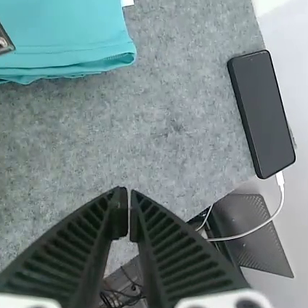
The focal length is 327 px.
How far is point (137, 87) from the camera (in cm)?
34.6
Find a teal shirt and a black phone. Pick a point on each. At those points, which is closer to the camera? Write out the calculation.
Teal shirt: pixel (43, 20), depth ≈ 26.3 cm
Black phone: pixel (262, 113), depth ≈ 44.3 cm
Compare the depths: 26.3 < 44.3
Closer: teal shirt
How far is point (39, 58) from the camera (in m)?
0.26
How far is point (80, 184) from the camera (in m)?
0.30
